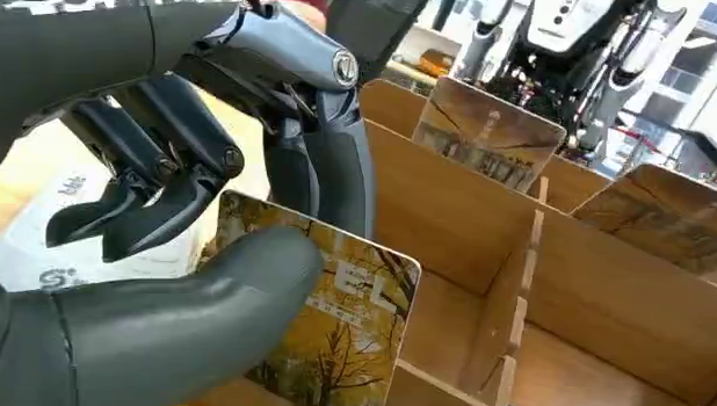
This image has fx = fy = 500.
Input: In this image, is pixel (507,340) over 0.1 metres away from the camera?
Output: Yes
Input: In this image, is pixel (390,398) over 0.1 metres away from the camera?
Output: Yes
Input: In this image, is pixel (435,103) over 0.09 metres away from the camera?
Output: Yes
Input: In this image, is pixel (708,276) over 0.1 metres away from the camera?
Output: Yes
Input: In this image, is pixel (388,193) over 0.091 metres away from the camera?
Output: Yes
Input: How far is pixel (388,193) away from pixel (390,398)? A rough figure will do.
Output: 0.10 metres
